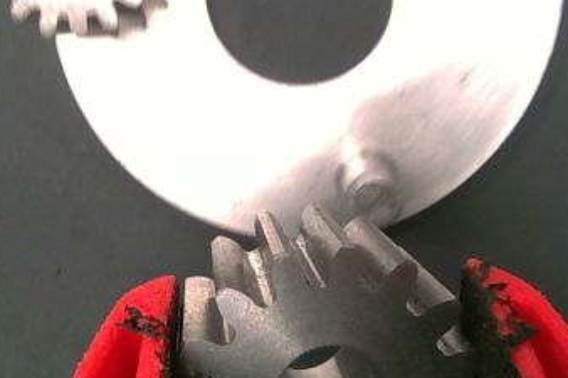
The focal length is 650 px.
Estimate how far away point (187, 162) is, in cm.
17.8
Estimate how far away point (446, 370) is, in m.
0.085
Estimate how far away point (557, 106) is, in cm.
17.7
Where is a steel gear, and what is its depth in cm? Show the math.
Pixel: (348, 373)
Endpoints: (179, 373), (471, 364)
Apparent size = √((471 − 179)² + (373 − 364)²) = 292 px
Real size ≈ 3.9 cm
Depth = focal length × real size / apparent size = 650 × 3.9 / 292 = 8.7 cm
